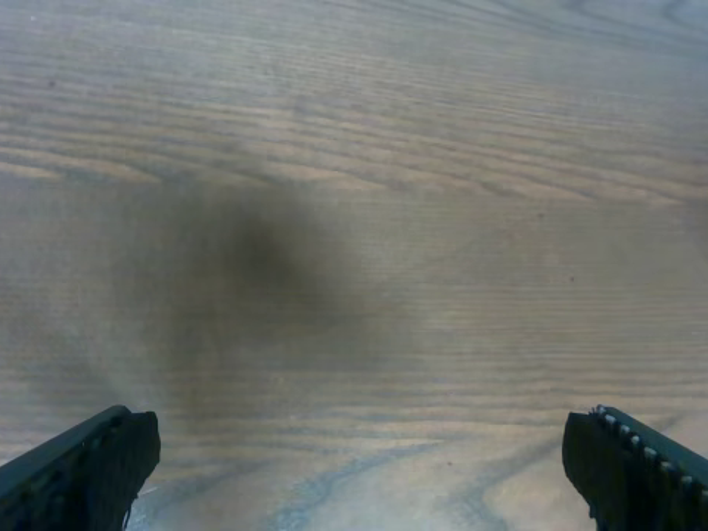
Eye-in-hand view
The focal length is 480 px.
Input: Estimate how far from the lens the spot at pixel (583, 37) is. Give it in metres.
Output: About 0.491 m.
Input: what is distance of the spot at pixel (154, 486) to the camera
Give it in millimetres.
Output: About 256 mm.
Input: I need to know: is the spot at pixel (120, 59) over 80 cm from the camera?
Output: No.
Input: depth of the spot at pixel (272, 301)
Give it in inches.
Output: About 12.2 in.
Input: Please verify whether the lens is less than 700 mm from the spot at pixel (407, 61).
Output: Yes.
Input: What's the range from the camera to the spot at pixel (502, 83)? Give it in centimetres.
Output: About 43.6 cm.
